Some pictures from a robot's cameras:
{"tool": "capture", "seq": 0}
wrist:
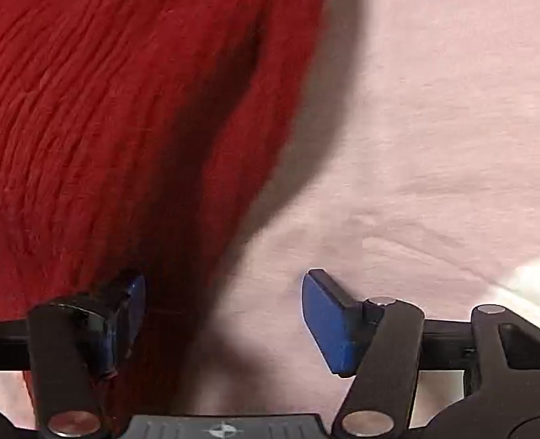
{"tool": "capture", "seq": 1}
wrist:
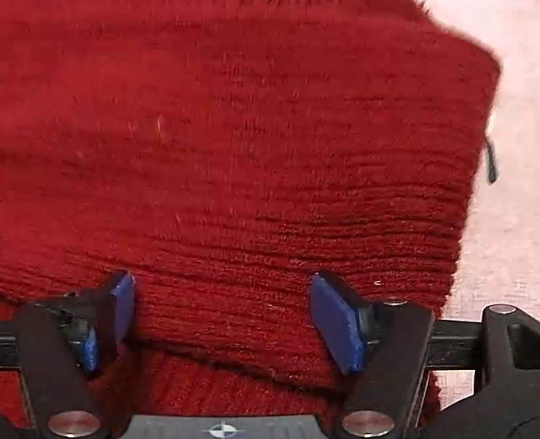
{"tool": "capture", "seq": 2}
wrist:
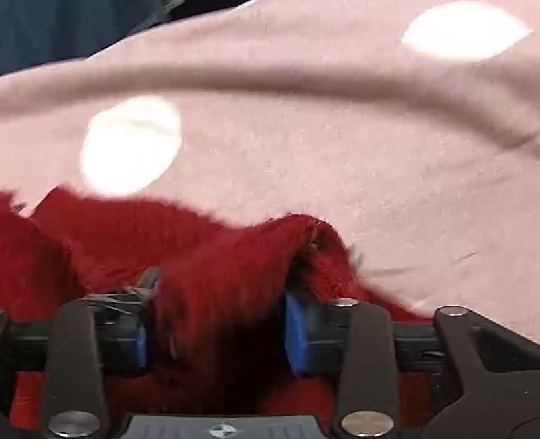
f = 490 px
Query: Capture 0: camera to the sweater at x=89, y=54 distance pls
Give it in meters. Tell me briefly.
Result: Looks like 0.154 m.
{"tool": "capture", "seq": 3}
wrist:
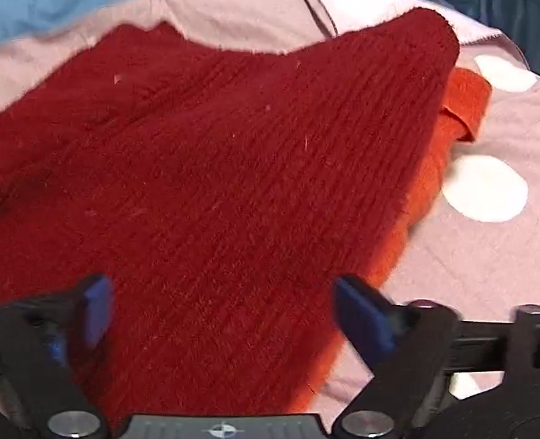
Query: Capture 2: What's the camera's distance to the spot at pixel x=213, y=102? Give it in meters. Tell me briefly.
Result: Depth: 0.276 m.
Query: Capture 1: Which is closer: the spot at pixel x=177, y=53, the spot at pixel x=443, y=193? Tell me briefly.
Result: Closer: the spot at pixel x=443, y=193
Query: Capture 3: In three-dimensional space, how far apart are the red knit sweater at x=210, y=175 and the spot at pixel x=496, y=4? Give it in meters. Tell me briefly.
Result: Looks like 1.179 m.
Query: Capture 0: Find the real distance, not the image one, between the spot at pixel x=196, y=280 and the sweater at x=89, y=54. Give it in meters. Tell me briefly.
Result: Straight line: 0.086 m.
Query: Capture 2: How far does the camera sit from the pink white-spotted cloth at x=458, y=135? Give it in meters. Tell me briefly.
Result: The pink white-spotted cloth at x=458, y=135 sits about 0.219 m away.
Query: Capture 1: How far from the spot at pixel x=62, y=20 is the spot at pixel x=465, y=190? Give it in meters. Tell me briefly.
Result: Roughly 0.192 m.
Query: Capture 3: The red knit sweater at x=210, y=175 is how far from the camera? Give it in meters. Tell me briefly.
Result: Roughly 0.243 m.
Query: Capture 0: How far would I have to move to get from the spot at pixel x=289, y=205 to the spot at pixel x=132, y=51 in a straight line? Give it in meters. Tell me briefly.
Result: Roughly 0.073 m in a straight line.
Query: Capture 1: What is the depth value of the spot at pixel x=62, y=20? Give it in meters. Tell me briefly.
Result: Roughly 0.210 m from the viewpoint.
